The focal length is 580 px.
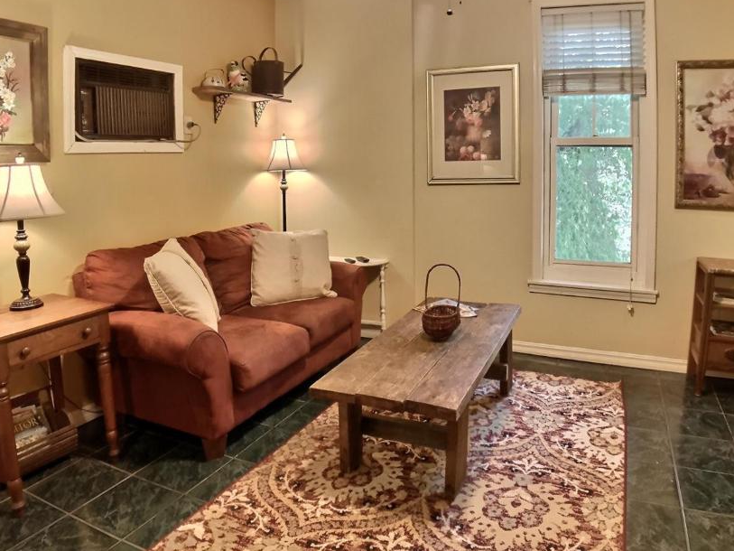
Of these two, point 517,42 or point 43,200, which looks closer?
point 43,200

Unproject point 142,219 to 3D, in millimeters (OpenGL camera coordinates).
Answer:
(-1286, 320, -3447)

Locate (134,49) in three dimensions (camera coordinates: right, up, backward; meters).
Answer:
(-1.28, 1.26, -3.32)

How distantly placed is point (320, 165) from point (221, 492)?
105 inches

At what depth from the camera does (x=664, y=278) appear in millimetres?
3566

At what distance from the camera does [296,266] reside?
12.2 ft

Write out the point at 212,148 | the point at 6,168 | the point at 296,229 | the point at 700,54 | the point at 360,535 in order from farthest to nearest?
the point at 296,229 → the point at 212,148 → the point at 700,54 → the point at 6,168 → the point at 360,535

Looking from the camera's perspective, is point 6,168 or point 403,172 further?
point 403,172

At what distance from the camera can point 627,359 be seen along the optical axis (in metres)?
3.75

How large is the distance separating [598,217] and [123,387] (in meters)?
2.96

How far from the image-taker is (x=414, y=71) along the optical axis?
13.3ft

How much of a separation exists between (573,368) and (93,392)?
2.83 metres

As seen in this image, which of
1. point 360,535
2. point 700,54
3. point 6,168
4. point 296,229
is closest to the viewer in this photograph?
point 360,535

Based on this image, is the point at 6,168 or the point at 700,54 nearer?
the point at 6,168

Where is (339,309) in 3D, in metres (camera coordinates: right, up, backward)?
(-0.17, -0.21, -3.62)

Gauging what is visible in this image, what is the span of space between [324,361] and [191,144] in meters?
1.60

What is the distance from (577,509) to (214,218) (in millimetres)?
2843

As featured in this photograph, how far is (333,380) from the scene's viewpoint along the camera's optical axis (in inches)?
90.8

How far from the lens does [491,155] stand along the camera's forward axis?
3908mm

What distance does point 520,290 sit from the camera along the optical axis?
3.98 meters

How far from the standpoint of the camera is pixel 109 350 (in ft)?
9.22

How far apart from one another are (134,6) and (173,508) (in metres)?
2.63

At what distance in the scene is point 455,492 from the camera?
2.32 m
